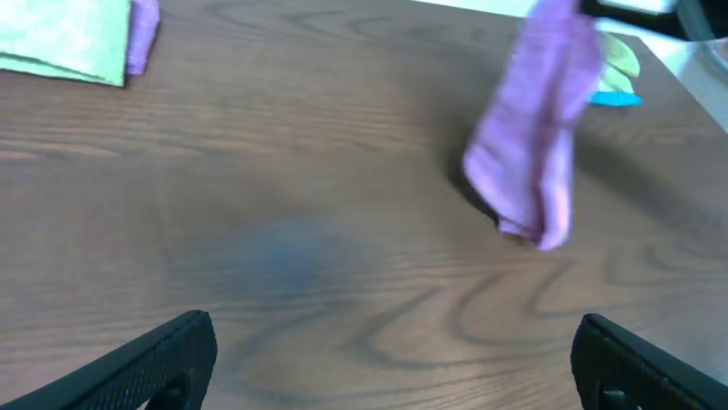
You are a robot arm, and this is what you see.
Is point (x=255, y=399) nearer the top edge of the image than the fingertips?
No.

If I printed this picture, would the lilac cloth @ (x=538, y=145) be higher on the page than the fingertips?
Yes.

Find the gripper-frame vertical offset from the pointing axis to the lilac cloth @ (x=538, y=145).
It's 4.8cm down in the gripper's frame.

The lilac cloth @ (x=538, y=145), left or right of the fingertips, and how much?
13.7cm right, more or less.

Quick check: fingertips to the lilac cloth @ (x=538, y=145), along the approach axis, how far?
It's 27.4cm.

